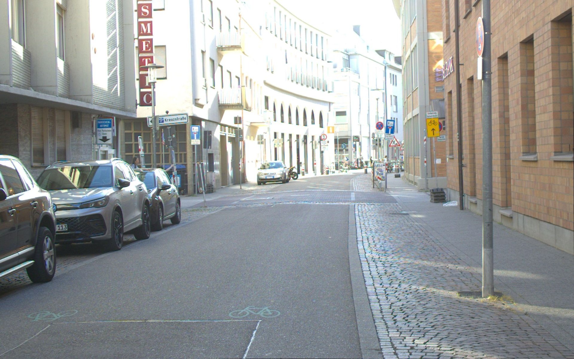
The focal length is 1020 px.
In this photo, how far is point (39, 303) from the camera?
11295 mm

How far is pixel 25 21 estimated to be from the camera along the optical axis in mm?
24205

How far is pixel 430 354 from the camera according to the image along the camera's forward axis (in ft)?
26.4

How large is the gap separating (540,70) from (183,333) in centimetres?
1158

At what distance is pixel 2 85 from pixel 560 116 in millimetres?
10908

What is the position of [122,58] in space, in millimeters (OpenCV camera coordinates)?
(-5265, -3776, 33208)

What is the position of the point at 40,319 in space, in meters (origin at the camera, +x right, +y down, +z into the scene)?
(-2.46, 1.43, 10.28)

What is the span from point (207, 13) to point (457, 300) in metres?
37.6

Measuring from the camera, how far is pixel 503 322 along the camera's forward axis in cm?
947

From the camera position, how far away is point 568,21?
15.7m

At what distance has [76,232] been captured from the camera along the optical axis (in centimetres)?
1721

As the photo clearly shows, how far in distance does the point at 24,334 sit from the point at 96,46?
66.6 feet

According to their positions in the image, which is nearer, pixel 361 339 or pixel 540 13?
pixel 361 339

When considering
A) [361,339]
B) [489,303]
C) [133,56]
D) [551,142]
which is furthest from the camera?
[133,56]

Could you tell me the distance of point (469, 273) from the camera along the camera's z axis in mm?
13420

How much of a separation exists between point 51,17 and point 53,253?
42.9ft

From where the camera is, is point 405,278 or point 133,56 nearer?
point 405,278

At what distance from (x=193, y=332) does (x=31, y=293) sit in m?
3.96

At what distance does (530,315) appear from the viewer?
32.7 ft

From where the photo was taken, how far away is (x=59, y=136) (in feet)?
88.4

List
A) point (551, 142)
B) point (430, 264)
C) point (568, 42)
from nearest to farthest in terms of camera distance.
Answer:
point (430, 264), point (568, 42), point (551, 142)

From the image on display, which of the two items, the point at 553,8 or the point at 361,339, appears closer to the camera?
the point at 361,339

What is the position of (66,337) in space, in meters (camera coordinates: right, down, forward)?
(-1.96, 1.43, 9.16)
